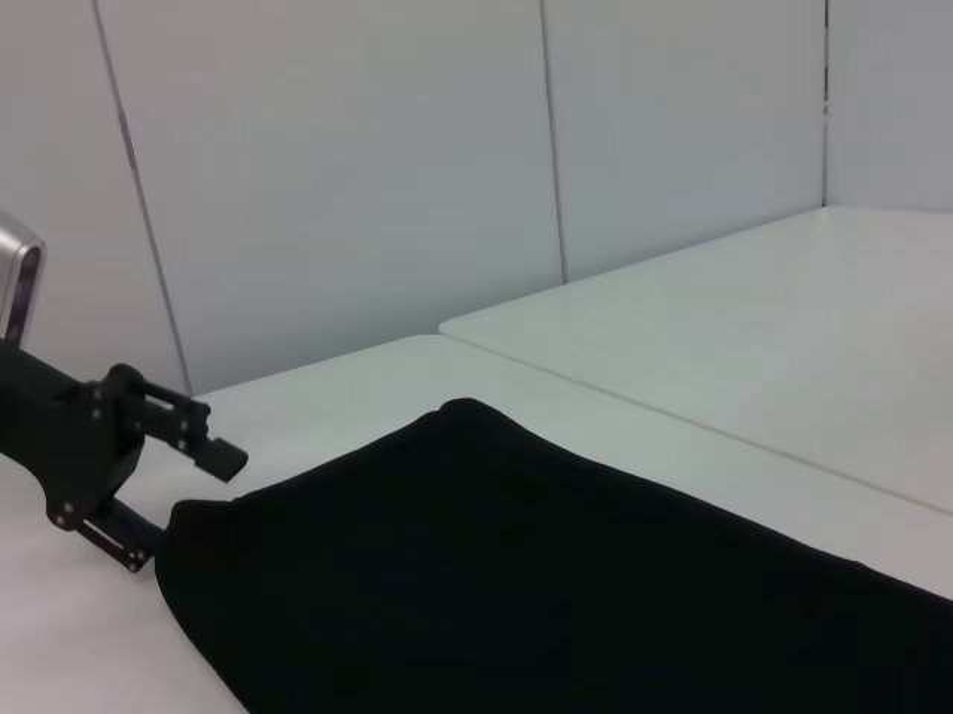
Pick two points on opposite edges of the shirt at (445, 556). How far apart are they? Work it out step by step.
Physical size ≈ 33.7 cm
Edge pixels: (157, 556), (837, 556)
Size in pixels = 837 − 157 = 680 px
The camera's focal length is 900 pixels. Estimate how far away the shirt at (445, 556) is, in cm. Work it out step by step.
Distance from the camera = focal length × physical size / size in pixels = 900 × 33.7 / 680 = 44.6 cm
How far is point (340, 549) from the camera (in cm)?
46.7
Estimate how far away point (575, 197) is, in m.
0.942
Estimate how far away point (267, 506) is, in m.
0.520
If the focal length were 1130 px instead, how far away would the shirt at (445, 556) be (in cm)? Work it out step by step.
Distance from the camera = focal length × physical size / size in pixels = 1130 × 33.7 / 680 = 56.0 cm
